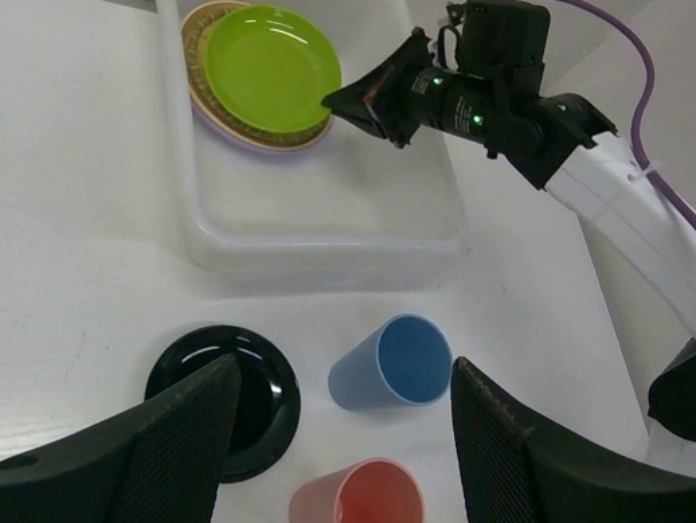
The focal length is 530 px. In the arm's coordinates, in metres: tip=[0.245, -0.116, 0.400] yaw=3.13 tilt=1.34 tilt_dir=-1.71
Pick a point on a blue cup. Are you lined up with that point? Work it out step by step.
Blue cup: pixel (399, 367)
Spot straight below the gripper: (134, 480)
Error right in the image ≈ 0.232 m
Error up in the image ≈ 0.123 m
Image right, in the arm's axes = (cos(yaw), sin(yaw)) = (cos(3.13), sin(3.13)) = (-1.000, 0.012)
Image up, in the arm's axes = (-sin(yaw), cos(yaw)) = (-0.012, -1.000)
Move = error right × image right + error up × image up = 0.232 × (-1.000, 0.012) + 0.123 × (-0.012, -1.000) = (-0.233, -0.120) m
New position = tip + move = (0.245, -0.116) + (-0.233, -0.120) = (0.012, -0.236) m
Length of the move = √((-0.233)² + (-0.120)²) = 0.262 m
Lined up (within 0.02 m)? 0.262 ≥ 0.02, so no
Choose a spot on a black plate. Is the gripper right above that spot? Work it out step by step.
Black plate: pixel (269, 408)
Spot straight below the gripper: (134, 480)
Error right in the image ≈ 0.112 m
Error up in the image ≈ 0.075 m
Image right, in the arm's axes = (cos(yaw), sin(yaw)) = (cos(3.13), sin(3.13)) = (-1.000, 0.012)
Image up, in the arm's axes = (-sin(yaw), cos(yaw)) = (-0.012, -1.000)
Move = error right × image right + error up × image up = 0.112 × (-1.000, 0.012) + 0.075 × (-0.012, -1.000) = (-0.113, -0.074) m
New position = tip + move = (0.245, -0.116) + (-0.113, -0.074) = (0.132, -0.190) m
Length of the move = √((-0.113)² + (-0.074)²) = 0.135 m
Lined up (within 0.02 m)? 0.135 ≥ 0.02, so no
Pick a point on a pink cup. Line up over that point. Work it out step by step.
Pink cup: pixel (360, 514)
Spot straight below the gripper: (134, 480)
Error right in the image ≈ 0.203 m
Error up in the image ≈ -0.022 m
Image right, in the arm's axes = (cos(yaw), sin(yaw)) = (cos(3.13), sin(3.13)) = (-1.000, 0.012)
Image up, in the arm's axes = (-sin(yaw), cos(yaw)) = (-0.012, -1.000)
Move = error right × image right + error up × image up = 0.203 × (-1.000, 0.012) + (-0.022) × (-0.012, -1.000) = (-0.203, 0.024) m
New position = tip + move = (0.245, -0.116) + (-0.203, 0.024) = (0.042, -0.092) m
Length of the move = √((-0.203)² + 0.024²) = 0.204 m
Lined up to begin with (within 0.02 m)? 0.204 ≥ 0.02, so no
